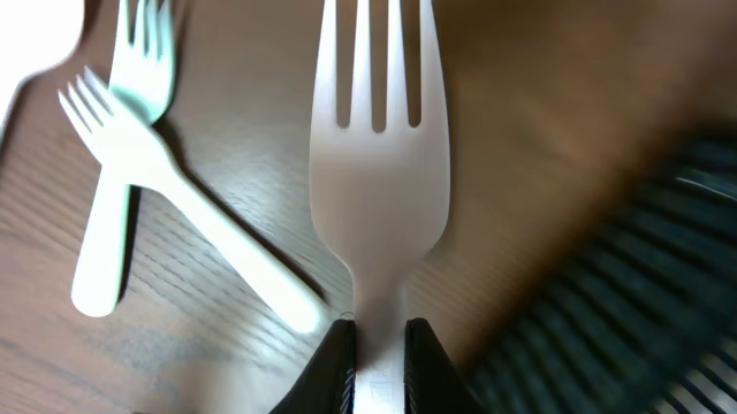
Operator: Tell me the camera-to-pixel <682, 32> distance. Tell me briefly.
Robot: It's about 17.1 centimetres away.
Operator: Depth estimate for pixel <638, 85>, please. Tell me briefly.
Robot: About 17.8 centimetres.
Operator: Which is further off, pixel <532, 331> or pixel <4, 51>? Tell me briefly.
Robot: It would be pixel <532, 331>.
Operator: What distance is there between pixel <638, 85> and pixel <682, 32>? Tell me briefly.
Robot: 2.8 centimetres or so.
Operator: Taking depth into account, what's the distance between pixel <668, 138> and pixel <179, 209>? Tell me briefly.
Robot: I get 24.9 centimetres.
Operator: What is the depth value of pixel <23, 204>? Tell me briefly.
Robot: About 18.3 centimetres from the camera.
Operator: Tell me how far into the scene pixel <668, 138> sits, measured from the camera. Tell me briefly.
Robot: The depth is 18.6 centimetres.
